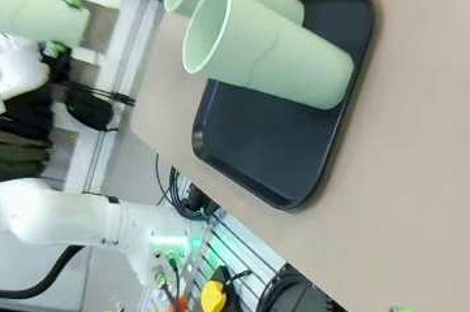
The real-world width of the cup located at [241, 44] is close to 0.072 m.
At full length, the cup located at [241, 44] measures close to 0.167 m.
